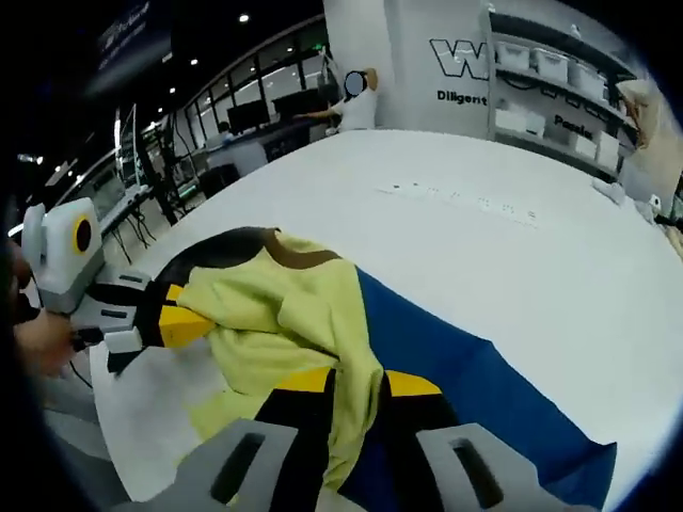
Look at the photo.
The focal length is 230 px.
the blue template at pixel x=480, y=388 → the garment at pixel x=289, y=309 length (centimetres): 13.9
the spot at pixel x=487, y=125 → the spot at pixel x=523, y=216 length (centimetres): 226.6
the spot at pixel x=233, y=174 → the spot at pixel x=425, y=158 length (centimetres): 224.3
